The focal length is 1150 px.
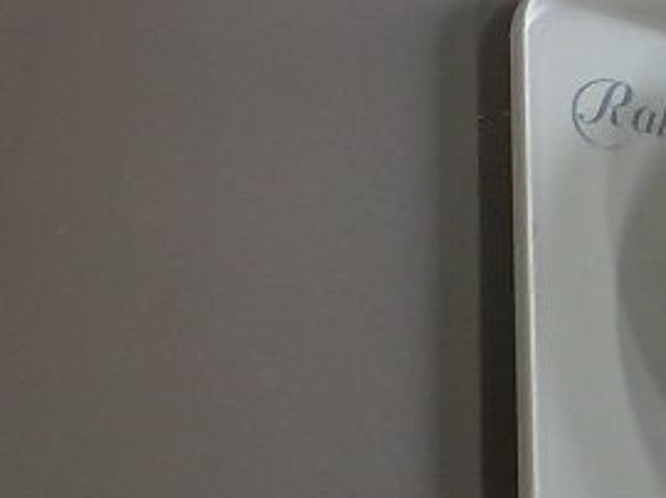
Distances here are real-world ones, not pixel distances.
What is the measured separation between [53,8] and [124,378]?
0.11 m

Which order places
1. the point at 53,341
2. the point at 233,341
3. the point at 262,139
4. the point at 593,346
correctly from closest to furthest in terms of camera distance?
1. the point at 53,341
2. the point at 233,341
3. the point at 262,139
4. the point at 593,346

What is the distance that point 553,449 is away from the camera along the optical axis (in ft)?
1.15

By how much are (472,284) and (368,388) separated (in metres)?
0.05

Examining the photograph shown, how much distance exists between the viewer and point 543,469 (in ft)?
1.14

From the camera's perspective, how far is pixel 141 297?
0.31m

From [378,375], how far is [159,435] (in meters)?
0.07

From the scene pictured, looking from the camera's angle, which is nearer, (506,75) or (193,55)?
(193,55)

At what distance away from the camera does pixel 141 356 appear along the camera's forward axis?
304 mm

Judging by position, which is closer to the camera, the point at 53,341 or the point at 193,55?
the point at 53,341

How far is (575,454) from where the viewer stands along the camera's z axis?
35.5 cm

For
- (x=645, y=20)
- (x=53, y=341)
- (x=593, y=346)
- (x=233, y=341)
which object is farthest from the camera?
(x=645, y=20)

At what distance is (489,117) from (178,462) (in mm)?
156

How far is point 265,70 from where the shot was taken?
0.35m

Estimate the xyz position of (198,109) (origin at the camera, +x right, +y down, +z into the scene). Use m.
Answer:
(-0.039, -0.041, 0.333)

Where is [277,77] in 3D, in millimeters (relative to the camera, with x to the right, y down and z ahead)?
(-17, -52, 348)

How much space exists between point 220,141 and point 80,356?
0.08 metres

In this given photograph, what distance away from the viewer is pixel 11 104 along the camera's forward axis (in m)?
0.31

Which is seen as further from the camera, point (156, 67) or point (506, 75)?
point (506, 75)

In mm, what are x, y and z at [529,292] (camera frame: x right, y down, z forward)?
(58, 13, 354)

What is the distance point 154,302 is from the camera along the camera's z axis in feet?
1.02

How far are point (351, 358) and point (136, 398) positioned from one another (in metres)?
0.07

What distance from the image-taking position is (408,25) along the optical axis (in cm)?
37.5
